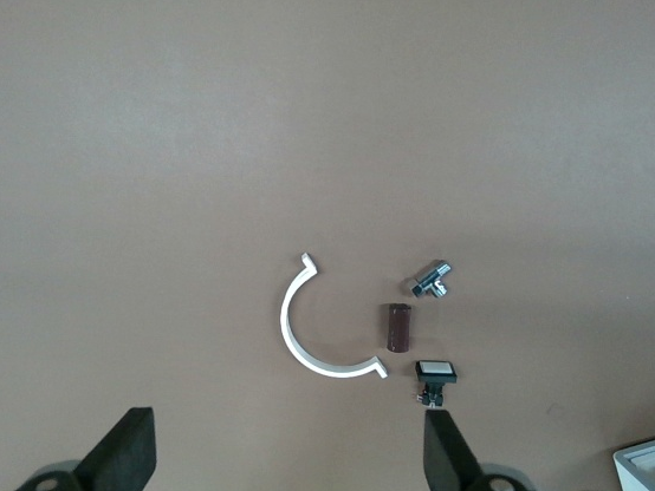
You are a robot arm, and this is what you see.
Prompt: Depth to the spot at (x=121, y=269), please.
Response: 0.623 metres.

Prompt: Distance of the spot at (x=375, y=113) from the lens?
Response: 0.586 metres.

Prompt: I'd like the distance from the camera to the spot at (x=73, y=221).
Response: 0.614 metres.

